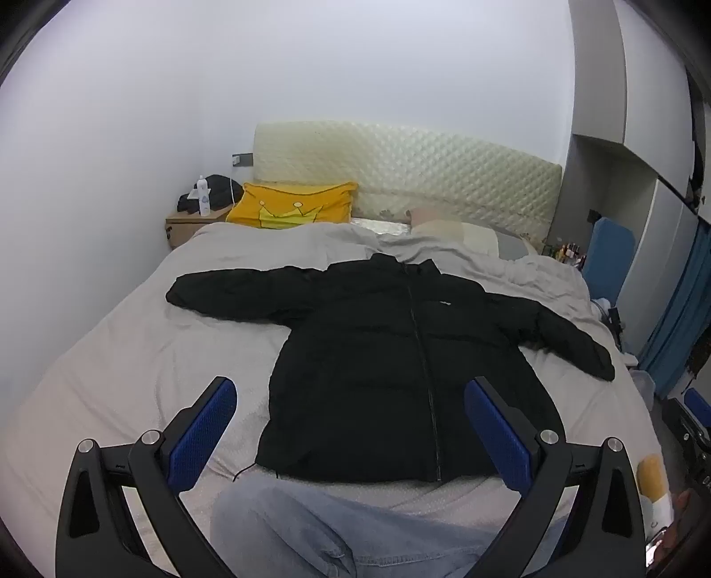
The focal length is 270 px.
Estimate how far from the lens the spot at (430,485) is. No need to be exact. Somewhere near 35 cm.
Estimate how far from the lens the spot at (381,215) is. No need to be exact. Somewhere near 145 cm.
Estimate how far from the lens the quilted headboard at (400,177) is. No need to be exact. Somewhere near 134 cm.
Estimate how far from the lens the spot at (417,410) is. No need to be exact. Somewhere near 44 cm.
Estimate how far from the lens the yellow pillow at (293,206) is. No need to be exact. Somewhere near 130 cm.
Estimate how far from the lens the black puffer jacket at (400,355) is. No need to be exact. Somewhere near 56 cm.
